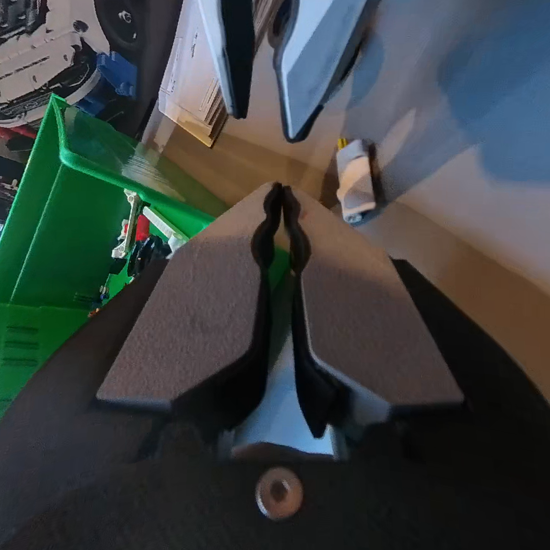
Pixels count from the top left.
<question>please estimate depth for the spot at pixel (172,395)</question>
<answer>Around 6.9 cm.</answer>
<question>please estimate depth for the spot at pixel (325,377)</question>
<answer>Around 7.2 cm.</answer>
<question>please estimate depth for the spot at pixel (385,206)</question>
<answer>Around 14.6 cm.</answer>
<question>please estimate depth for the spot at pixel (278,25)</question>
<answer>Around 22.0 cm.</answer>
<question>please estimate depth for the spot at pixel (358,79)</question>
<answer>Around 17.0 cm.</answer>
